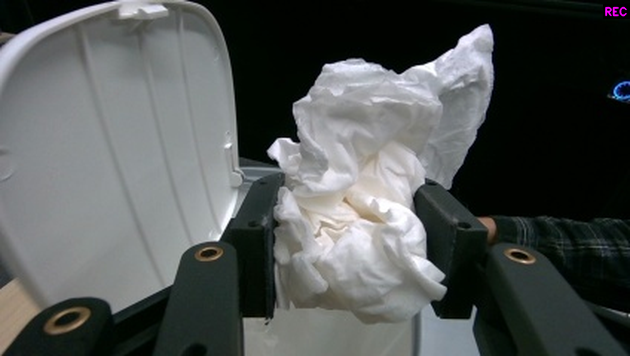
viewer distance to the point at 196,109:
7.4 inches
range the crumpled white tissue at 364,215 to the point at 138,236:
4.3 inches
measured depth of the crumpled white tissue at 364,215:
3.4 inches
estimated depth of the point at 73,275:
4.2 inches
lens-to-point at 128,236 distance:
5.3 inches
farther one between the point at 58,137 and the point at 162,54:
The point at 162,54
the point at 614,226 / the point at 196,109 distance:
23.2 inches
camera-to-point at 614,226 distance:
18.4 inches
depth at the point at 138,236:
5.6 inches
